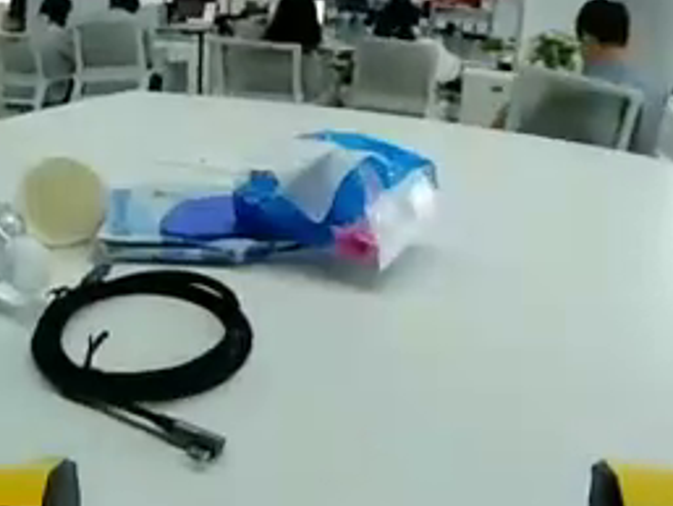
farther from viewpoint pixel 650,247 vs pixel 184,260	Pixel 650,247.
pixel 189,486 camera distance	21 centimetres.
range pixel 650,247 to pixel 514,488	41 centimetres.
further back: pixel 155,323 or pixel 480,14	Pixel 480,14.
farthest of pixel 514,488 and pixel 412,95	Pixel 412,95.
